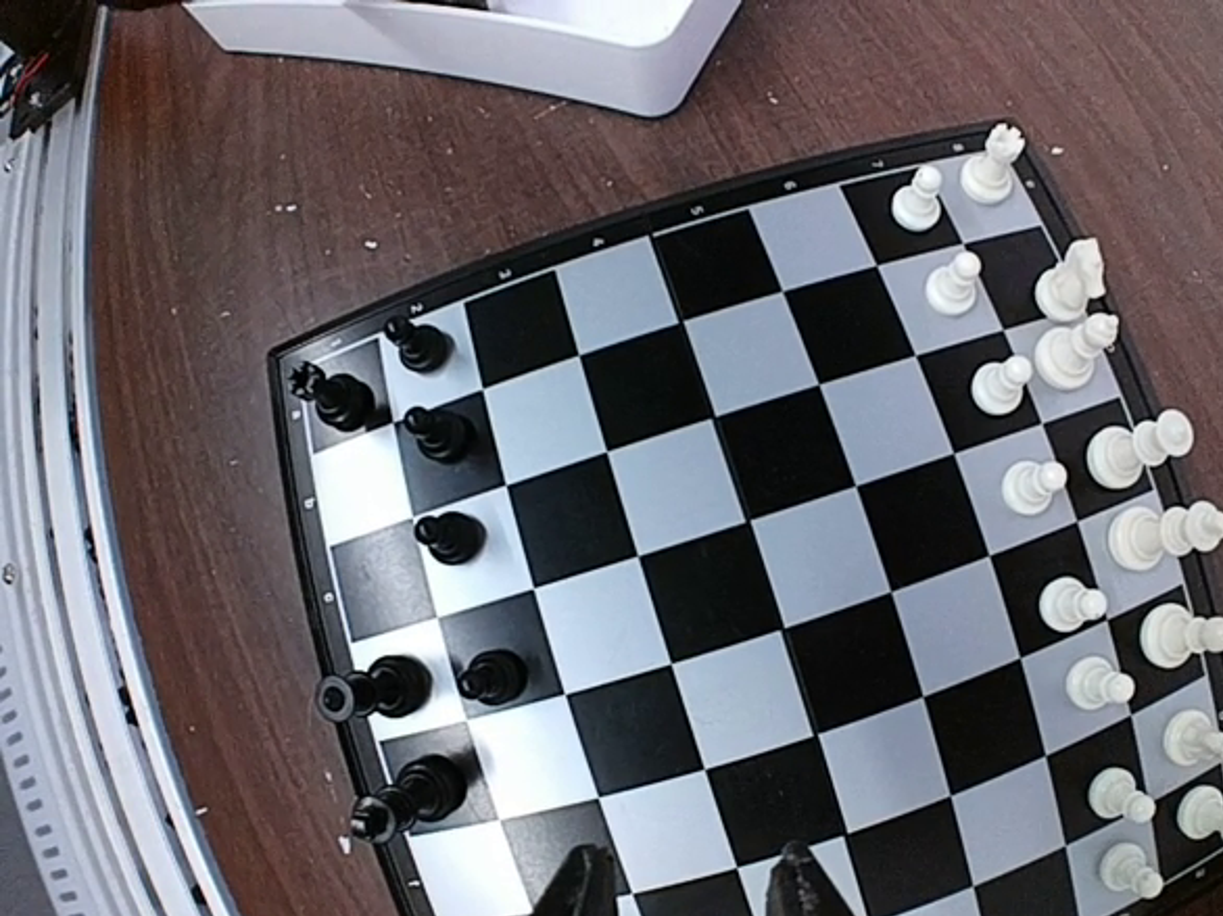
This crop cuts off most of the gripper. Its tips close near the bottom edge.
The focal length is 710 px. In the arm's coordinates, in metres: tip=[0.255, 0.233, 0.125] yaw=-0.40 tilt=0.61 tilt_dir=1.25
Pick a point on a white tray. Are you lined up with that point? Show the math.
White tray: pixel (633, 57)
Spot straight below the gripper: (709, 759)
Error right in the image ≈ -0.018 m
Error up in the image ≈ 0.218 m
Image right, in the arm's axes = (cos(yaw), sin(yaw)) = (cos(-0.40), sin(-0.40)) = (0.921, -0.389)
Image up, in the arm's axes = (-sin(yaw), cos(yaw)) = (0.389, 0.921)
Move = error right × image right + error up × image up = -0.018 × (0.921, -0.389) + 0.218 × (0.389, 0.921) = (0.068, 0.208) m
Goal = tip + move = (0.255, 0.233) + (0.068, 0.208) = (0.323, 0.441) m
Length of the move = √(0.068² + 0.208²) = 0.219 m
Lined up (within 0.02 m)? 0.219 ≥ 0.02, so no
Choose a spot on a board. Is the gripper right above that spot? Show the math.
Board: pixel (758, 572)
Spot straight below the gripper: (709, 759)
Error right in the image ≈ 0.015 m
Error up in the image ≈ 0.052 m
Image right, in the arm's axes = (cos(yaw), sin(yaw)) = (cos(-0.40), sin(-0.40)) = (0.921, -0.389)
Image up, in the arm's axes = (-sin(yaw), cos(yaw)) = (0.389, 0.921)
Move = error right × image right + error up × image up = 0.015 × (0.921, -0.389) + 0.052 × (0.389, 0.921) = (0.034, 0.042) m
Goal = tip + move = (0.255, 0.233) + (0.034, 0.042) = (0.289, 0.275) m
Length of the move = √(0.034² + 0.042²) = 0.054 m
Lined up (within 0.02 m)? 0.054 ≥ 0.02, so no
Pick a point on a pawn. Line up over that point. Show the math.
Pawn: pixel (915, 207)
Spot straight below the gripper: (709, 759)
Error right in the image ≈ 0.069 m
Error up in the image ≈ 0.161 m
Image right, in the arm's axes = (cos(yaw), sin(yaw)) = (cos(-0.40), sin(-0.40)) = (0.921, -0.389)
Image up, in the arm's axes = (-sin(yaw), cos(yaw)) = (0.389, 0.921)
Move = error right × image right + error up × image up = 0.069 × (0.921, -0.389) + 0.161 × (0.389, 0.921) = (0.126, 0.121) m
Goal = tip + move = (0.255, 0.233) + (0.126, 0.121) = (0.381, 0.354) m
Length of the move = √(0.126² + 0.121²) = 0.175 m
Already lined up (within 0.02 m)? 0.175 ≥ 0.02, so no
